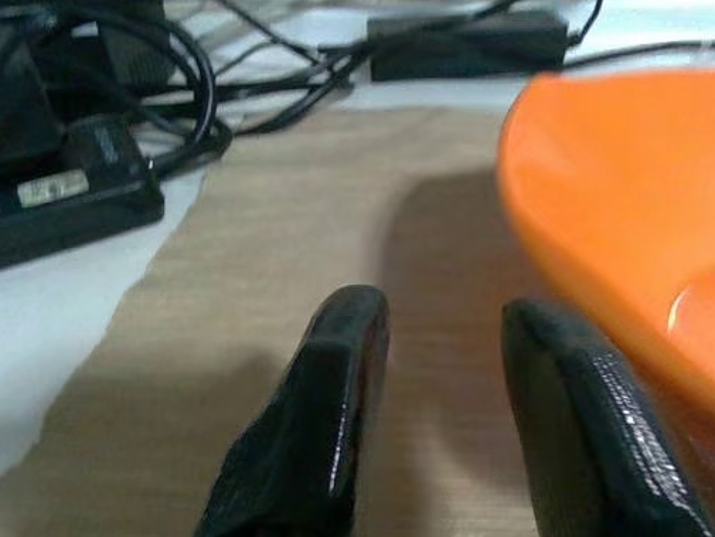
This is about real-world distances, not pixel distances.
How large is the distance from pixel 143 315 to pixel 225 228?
5.5cm

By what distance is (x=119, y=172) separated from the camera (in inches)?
9.55

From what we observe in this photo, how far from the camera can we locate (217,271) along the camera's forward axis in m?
0.214

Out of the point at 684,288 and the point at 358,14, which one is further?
the point at 358,14

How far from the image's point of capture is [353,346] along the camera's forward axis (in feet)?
0.252

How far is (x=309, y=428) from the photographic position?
0.211 ft

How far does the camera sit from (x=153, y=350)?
0.181m

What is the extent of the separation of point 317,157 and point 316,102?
0.174 ft

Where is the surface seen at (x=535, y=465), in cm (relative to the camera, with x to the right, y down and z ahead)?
(2.6, 2.8, 8.0)

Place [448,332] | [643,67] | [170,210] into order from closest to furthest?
[448,332] → [170,210] → [643,67]

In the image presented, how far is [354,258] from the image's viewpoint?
0.697 feet

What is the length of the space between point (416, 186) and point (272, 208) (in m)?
0.064

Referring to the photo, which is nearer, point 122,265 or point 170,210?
point 122,265

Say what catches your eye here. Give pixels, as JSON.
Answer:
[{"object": "bowl", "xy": [693, 213]}]

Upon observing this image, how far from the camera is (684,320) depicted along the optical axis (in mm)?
169

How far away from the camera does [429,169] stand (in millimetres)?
268

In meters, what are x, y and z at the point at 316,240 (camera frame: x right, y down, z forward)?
(-0.015, -0.011, 0.225)

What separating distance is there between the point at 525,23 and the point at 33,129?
0.999 feet
